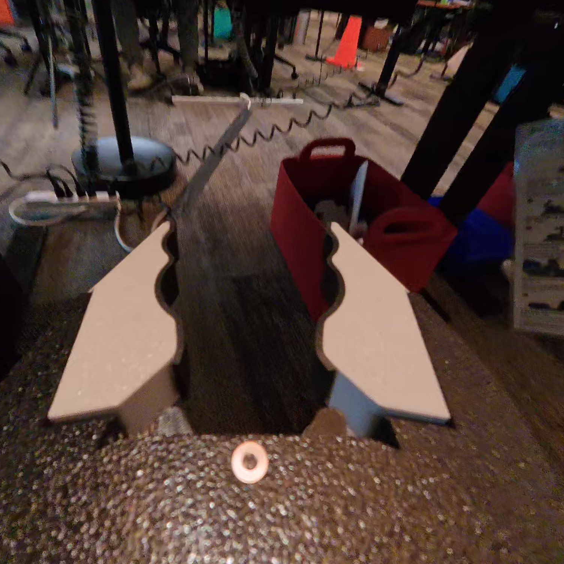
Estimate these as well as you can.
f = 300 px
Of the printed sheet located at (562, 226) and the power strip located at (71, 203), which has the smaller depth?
It looks like the printed sheet is nearer.
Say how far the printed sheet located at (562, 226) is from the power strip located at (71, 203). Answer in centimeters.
Just about 117.8cm.
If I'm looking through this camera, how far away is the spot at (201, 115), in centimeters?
163.3cm or so.
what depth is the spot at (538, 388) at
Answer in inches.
The spot at (538, 388) sits about 32.2in away.
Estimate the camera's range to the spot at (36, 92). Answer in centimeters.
That's 149.9cm.
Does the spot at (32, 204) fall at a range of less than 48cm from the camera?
no
